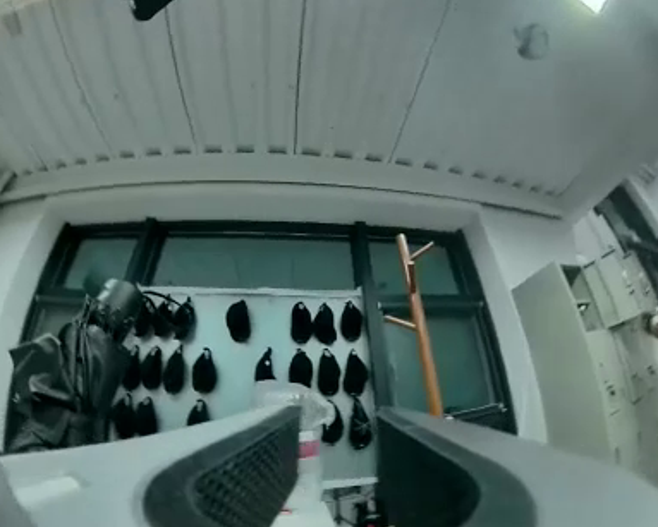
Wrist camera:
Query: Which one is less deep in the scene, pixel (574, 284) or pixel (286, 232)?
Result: pixel (574, 284)
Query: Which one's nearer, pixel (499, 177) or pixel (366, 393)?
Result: pixel (366, 393)
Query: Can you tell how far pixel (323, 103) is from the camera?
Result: about 151 centimeters
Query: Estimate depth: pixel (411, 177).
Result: about 192 centimeters
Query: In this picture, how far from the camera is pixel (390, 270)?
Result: about 203 centimeters
